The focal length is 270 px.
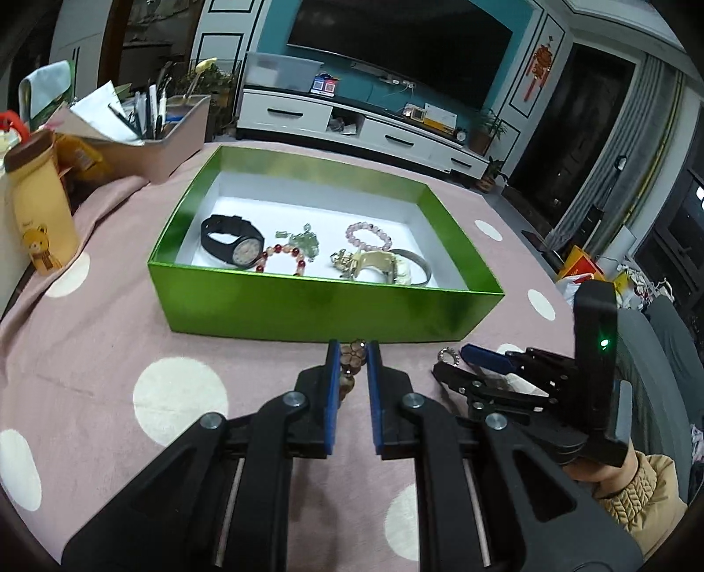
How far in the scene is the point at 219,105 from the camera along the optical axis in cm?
138.0

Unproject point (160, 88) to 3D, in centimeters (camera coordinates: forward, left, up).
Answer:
(27.5, 31.7, 31.5)

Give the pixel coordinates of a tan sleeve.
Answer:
(638, 488)

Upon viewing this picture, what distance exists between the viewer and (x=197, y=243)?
0.234 metres

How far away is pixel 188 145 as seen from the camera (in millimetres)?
339

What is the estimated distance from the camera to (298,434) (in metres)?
0.068

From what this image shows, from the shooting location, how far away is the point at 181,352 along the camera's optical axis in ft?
0.545

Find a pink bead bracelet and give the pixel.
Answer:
[370, 235]

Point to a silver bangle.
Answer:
(418, 262)

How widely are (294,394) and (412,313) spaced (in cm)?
13.8

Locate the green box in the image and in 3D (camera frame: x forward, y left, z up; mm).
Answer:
(325, 308), at (179, 17, -20)

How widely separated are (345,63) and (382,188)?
1.869 m

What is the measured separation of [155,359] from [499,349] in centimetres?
33.6

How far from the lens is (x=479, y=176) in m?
2.107

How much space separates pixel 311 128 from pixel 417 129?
0.760m

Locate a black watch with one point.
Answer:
(233, 242)

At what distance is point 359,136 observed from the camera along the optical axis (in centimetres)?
169.6

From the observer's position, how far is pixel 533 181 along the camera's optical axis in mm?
2394

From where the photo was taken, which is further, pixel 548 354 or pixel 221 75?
pixel 221 75

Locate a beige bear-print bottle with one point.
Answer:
[42, 211]

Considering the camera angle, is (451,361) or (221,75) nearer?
(451,361)

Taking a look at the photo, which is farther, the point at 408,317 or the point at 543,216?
the point at 543,216

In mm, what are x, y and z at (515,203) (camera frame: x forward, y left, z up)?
(2460, -1774, 819)
